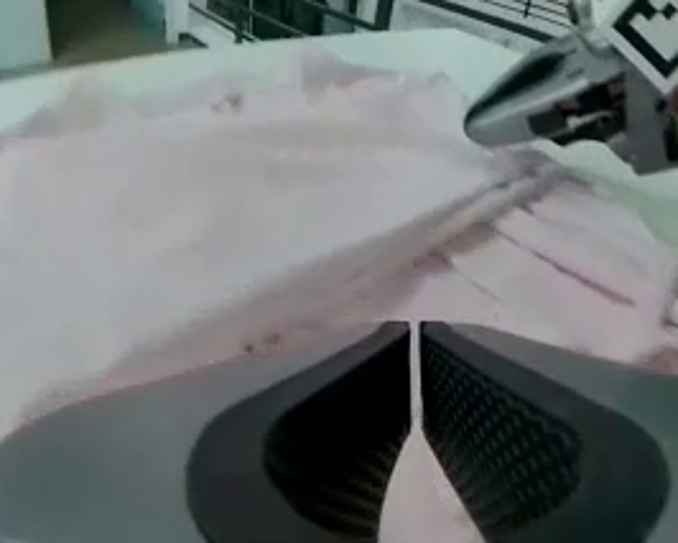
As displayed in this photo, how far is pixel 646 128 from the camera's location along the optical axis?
0.624 ft

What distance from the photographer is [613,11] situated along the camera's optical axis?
138 mm

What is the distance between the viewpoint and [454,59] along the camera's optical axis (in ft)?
1.743

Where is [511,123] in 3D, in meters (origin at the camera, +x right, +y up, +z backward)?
(0.122, 0.101, -0.237)

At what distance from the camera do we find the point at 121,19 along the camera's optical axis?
295.0 cm

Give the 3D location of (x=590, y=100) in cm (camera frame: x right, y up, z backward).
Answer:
(16.9, 10.6, -20.1)

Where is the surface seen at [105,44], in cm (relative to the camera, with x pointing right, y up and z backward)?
(-192.1, 160.3, -247.3)

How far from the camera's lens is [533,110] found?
0.732 feet

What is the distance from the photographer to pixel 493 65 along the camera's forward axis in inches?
21.27

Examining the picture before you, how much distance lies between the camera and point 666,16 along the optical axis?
12.6cm

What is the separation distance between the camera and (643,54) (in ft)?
0.478

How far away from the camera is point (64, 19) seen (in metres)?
2.829
